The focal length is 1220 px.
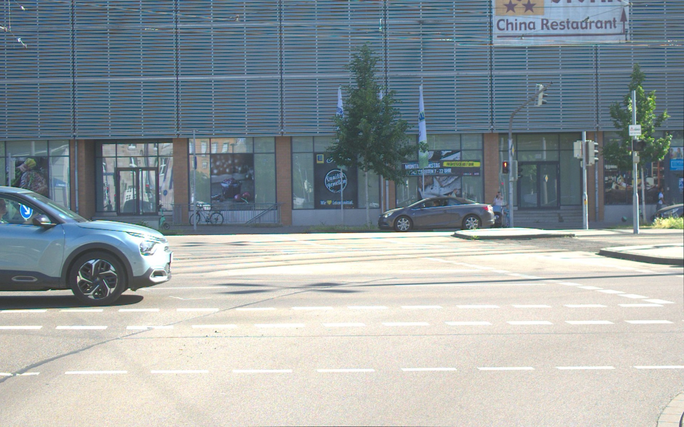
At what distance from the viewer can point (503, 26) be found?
204 ft

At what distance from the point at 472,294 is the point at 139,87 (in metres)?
48.2

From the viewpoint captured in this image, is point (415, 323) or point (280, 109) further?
point (280, 109)

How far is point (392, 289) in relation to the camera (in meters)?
17.6

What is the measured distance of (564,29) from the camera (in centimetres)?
6196

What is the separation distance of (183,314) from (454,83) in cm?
4893

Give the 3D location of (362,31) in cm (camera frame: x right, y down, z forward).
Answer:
(119, -906, 6244)

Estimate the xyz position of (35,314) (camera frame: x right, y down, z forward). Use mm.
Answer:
(-3591, 1237, 14395)

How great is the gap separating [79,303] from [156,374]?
17.9ft

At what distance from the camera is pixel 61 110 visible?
6324 cm

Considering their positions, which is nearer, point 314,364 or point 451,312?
point 314,364

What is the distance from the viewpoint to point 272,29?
6266cm

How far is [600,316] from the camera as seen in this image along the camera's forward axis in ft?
47.6

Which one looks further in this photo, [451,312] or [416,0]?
[416,0]

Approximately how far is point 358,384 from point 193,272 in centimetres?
1209

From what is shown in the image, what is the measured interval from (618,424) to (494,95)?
5483 cm

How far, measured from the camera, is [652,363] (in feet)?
36.0

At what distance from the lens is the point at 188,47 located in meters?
62.9

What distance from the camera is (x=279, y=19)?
205ft

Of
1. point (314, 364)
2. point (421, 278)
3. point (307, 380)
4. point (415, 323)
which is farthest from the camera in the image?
point (421, 278)

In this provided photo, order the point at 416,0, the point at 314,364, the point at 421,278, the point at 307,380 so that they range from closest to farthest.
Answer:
the point at 307,380
the point at 314,364
the point at 421,278
the point at 416,0

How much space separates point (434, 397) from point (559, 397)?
0.94 meters

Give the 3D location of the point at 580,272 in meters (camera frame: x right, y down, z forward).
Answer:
(4.16, 1.09, 21.13)
